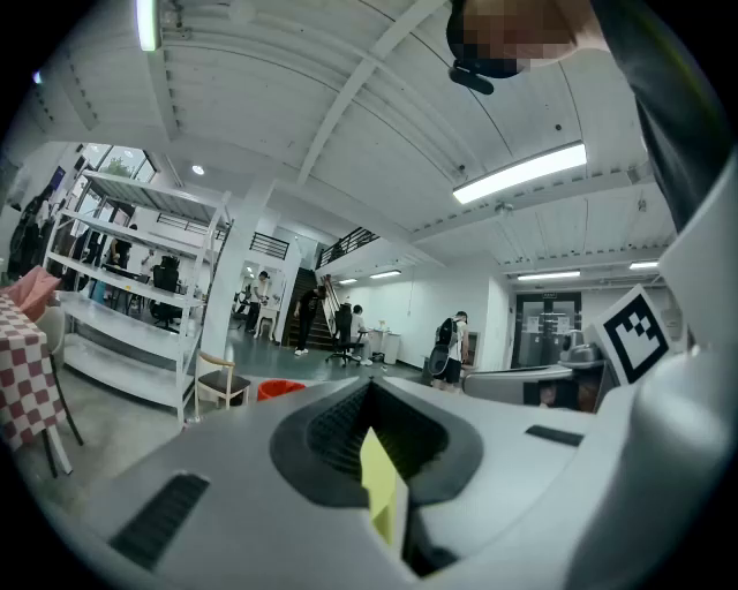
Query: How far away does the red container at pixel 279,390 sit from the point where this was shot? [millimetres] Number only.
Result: 571
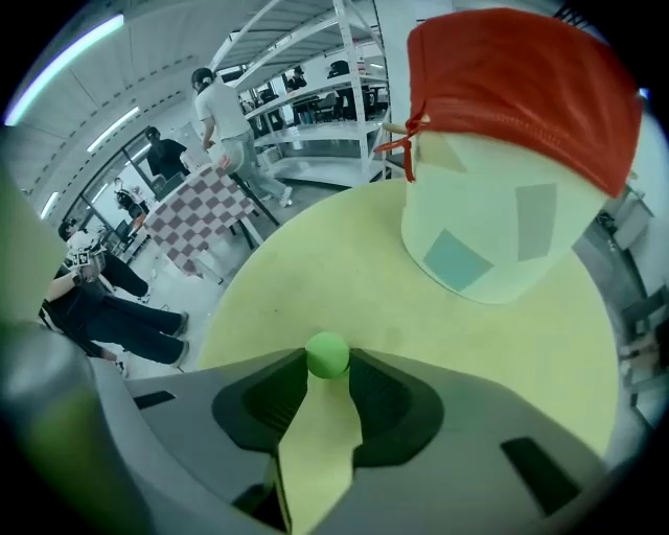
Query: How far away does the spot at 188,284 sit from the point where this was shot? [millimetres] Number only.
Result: 1309
